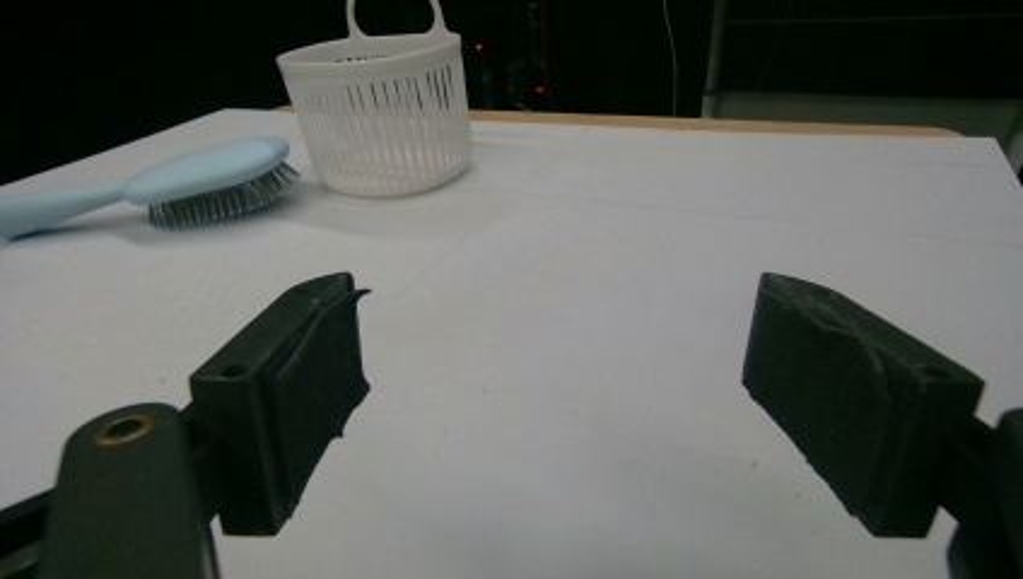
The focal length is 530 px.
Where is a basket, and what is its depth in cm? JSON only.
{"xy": [375, 85], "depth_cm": 32.5}
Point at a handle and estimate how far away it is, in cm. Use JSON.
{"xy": [32, 211], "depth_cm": 36.9}
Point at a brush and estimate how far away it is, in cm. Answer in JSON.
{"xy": [225, 179], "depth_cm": 34.6}
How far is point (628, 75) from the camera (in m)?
1.669
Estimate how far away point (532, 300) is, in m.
0.252
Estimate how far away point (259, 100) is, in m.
1.480
